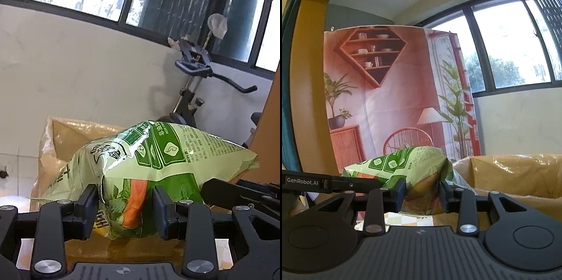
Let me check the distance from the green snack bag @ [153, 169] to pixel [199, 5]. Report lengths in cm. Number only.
218

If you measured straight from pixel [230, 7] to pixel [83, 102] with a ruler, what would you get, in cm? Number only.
142

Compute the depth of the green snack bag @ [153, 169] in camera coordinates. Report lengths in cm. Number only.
14

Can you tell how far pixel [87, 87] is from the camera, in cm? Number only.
168

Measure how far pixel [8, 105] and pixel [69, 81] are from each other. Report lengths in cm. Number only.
43

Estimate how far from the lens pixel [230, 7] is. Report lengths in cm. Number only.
184

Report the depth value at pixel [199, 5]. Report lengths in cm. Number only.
193

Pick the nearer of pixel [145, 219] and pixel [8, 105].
pixel [145, 219]

